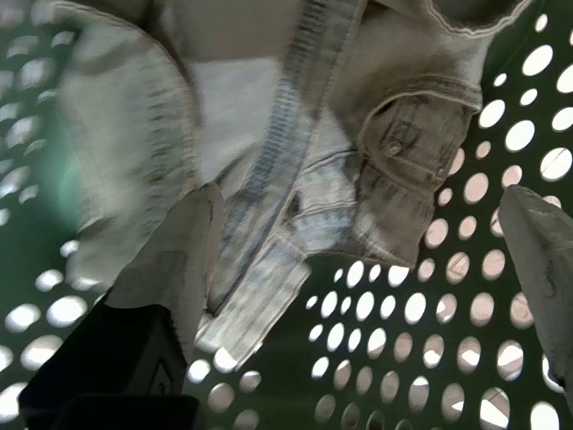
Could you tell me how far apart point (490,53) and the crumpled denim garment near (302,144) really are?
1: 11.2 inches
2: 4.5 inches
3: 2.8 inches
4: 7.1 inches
2
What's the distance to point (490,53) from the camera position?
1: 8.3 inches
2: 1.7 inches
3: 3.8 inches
1
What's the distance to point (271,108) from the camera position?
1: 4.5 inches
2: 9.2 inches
2
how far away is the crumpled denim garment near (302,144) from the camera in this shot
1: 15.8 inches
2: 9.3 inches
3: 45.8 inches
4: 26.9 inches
2
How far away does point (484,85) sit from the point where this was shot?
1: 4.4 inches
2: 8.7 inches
2
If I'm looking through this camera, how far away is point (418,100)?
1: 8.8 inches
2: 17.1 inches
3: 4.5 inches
1
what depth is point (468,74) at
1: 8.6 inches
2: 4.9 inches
1
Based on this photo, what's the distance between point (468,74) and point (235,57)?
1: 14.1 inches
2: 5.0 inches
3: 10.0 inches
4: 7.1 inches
2
